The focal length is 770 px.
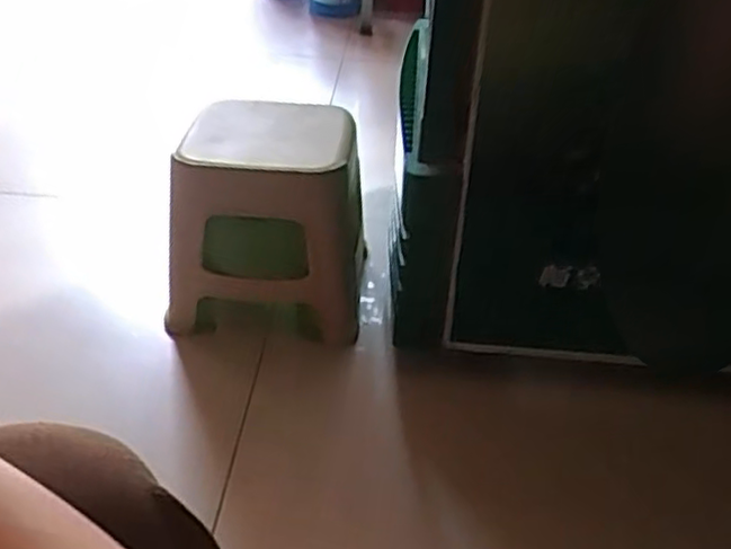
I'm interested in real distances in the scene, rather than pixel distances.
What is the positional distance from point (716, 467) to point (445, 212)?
0.512m

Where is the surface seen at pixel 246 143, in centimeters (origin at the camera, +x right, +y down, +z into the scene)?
(-16.3, -17.8, 105.0)

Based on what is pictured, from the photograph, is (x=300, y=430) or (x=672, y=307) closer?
(x=672, y=307)

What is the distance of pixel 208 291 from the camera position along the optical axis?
1120 millimetres

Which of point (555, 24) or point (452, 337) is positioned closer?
point (555, 24)

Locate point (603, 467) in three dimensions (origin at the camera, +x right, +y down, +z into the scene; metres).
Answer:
(0.338, 0.274, 1.091)

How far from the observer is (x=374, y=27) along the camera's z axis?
227.5 cm

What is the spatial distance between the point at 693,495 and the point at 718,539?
2.78 inches

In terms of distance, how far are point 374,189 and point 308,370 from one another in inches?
20.00

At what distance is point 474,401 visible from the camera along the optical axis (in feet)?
3.600

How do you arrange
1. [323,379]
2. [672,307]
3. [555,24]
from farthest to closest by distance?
1. [323,379]
2. [672,307]
3. [555,24]

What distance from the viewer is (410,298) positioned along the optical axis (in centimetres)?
102.1

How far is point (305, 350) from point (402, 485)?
0.266m

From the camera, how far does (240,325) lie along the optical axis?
1.142 meters

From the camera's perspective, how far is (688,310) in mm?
935

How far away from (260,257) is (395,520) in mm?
474

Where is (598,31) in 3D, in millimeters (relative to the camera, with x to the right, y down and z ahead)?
(223, -233, 735)

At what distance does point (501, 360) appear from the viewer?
1041 millimetres

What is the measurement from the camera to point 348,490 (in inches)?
47.40

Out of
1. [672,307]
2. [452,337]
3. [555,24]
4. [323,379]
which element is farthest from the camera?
[323,379]

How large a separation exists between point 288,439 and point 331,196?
41.6 centimetres

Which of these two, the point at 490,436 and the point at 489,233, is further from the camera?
the point at 490,436

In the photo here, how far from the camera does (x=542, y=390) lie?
105.9cm
